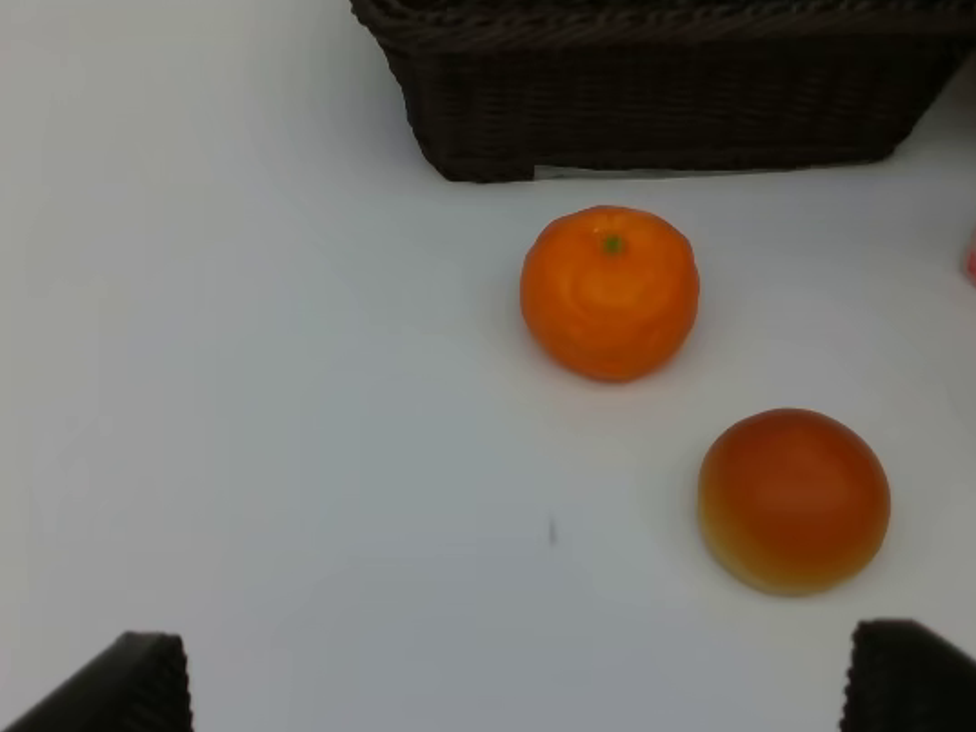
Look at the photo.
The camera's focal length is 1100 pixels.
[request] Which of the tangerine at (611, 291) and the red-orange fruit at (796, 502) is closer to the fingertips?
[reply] The red-orange fruit.
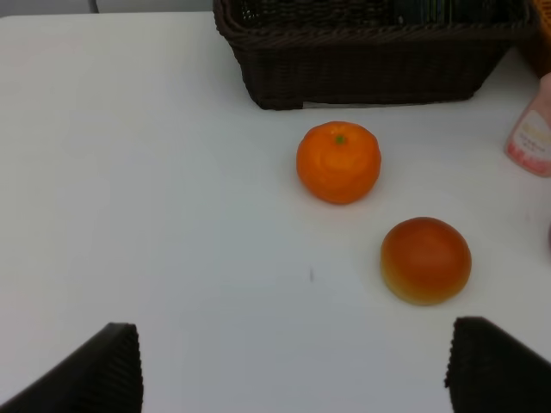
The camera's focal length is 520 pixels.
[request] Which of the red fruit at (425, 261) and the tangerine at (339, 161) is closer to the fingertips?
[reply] The red fruit.
